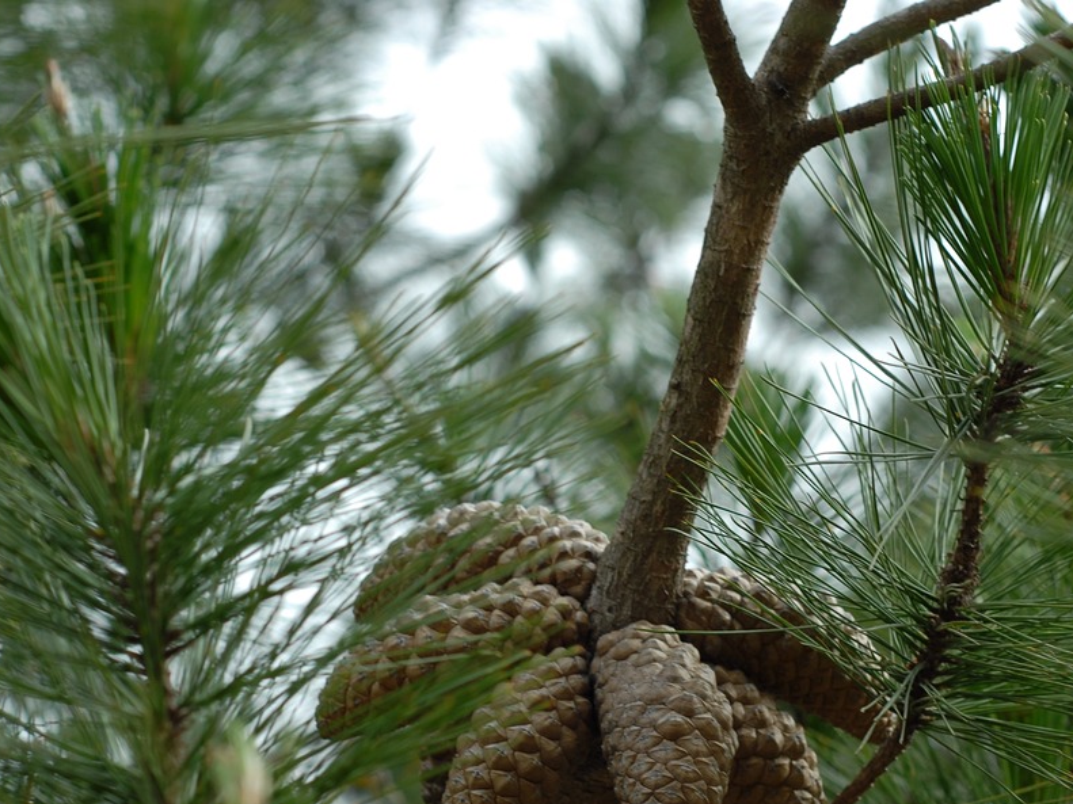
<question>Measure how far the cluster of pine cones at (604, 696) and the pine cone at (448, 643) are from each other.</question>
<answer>6.8 centimetres</answer>
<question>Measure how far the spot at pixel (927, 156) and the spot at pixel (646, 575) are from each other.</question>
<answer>20.7 centimetres</answer>
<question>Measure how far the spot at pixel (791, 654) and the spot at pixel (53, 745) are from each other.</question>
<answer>31.3 centimetres</answer>
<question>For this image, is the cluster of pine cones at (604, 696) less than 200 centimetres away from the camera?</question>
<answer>yes</answer>
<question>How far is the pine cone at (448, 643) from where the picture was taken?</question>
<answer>93.8 centimetres</answer>
